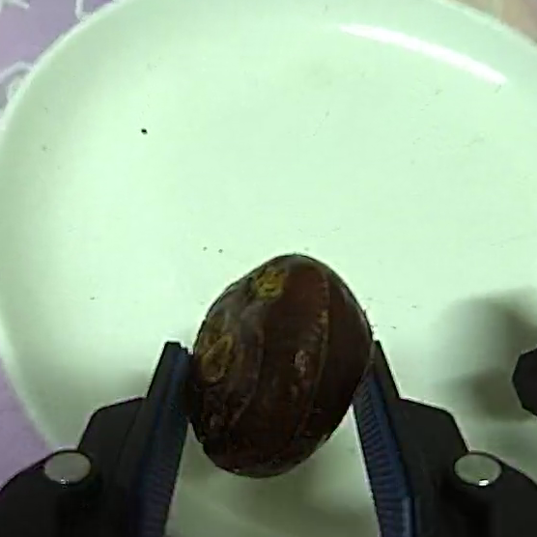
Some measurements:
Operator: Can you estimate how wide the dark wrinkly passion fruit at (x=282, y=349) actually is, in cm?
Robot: About 3.1 centimetres.
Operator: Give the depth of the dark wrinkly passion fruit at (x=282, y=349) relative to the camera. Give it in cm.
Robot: About 9.8 centimetres.
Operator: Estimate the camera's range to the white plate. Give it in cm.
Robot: About 22.9 centimetres.
